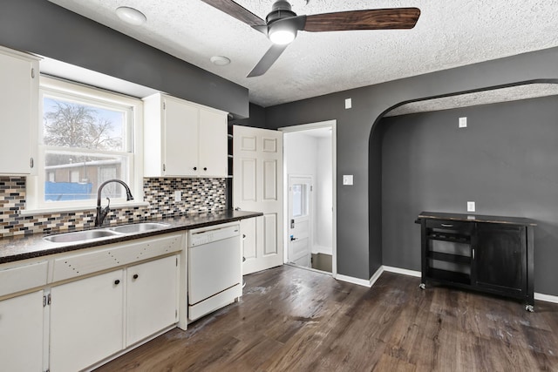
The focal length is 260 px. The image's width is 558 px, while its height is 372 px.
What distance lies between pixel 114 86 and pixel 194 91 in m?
0.74

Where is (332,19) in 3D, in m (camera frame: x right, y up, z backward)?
(0.31, 0.95, -1.46)

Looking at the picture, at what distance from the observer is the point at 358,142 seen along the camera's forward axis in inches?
133

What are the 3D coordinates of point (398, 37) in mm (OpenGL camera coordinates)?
(1015, 1272, -2191)

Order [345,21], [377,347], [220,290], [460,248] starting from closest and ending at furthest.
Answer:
[345,21]
[377,347]
[220,290]
[460,248]

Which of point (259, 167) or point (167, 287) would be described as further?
point (259, 167)

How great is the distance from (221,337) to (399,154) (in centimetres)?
338

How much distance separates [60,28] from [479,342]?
4048 mm

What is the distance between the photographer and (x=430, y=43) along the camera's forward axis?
2270 mm

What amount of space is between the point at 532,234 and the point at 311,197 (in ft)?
11.0

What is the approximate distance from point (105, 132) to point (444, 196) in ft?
13.7

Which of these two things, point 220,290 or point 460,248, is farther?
point 460,248

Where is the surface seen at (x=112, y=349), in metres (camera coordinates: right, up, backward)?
(-1.20, -1.18, -1.85)

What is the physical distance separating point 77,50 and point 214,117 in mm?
1322

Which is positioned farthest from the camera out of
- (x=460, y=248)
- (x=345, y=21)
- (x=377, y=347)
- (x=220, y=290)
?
(x=460, y=248)

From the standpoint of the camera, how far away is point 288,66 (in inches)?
109

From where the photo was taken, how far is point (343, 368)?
6.10 ft

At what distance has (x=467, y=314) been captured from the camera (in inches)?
104

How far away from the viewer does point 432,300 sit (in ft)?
9.68

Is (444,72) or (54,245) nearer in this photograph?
(54,245)

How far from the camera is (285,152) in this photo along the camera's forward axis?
425 cm

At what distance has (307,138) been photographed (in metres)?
5.21

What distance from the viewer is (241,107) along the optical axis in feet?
10.9
